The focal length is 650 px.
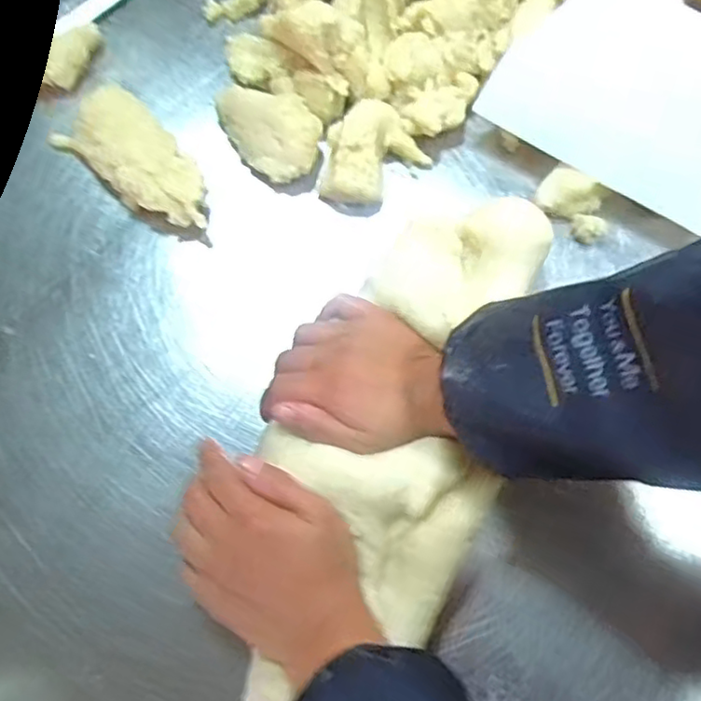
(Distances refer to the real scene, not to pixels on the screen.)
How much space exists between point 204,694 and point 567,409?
0.280 metres

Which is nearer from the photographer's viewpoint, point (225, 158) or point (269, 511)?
point (269, 511)

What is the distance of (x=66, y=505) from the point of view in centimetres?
43.9

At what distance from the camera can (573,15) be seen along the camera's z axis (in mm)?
473

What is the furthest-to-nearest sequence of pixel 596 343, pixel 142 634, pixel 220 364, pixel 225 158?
pixel 225 158 → pixel 220 364 → pixel 142 634 → pixel 596 343

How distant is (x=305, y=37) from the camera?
46.1 centimetres

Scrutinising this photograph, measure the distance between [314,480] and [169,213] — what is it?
0.229 meters

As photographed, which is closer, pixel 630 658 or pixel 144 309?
pixel 630 658

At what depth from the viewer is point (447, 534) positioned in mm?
370

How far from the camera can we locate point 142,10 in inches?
21.95

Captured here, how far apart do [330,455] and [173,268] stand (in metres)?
0.199

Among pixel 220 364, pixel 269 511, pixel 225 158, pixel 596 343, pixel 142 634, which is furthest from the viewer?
pixel 225 158

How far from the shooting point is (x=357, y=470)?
373mm

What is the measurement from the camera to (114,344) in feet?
1.545

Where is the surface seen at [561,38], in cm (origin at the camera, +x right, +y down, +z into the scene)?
(15.6, -23.0, 48.3)

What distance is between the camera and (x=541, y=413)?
0.977ft

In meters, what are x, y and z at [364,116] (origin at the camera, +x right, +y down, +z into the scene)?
(0.010, -0.173, 0.484)

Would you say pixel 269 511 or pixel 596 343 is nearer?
pixel 596 343

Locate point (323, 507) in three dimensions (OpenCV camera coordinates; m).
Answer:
(-0.015, 0.088, 0.366)

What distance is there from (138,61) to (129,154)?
0.119 m

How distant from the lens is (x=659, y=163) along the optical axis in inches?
20.26

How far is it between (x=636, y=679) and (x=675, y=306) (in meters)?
0.279

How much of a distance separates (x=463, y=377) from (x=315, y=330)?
12.8 centimetres
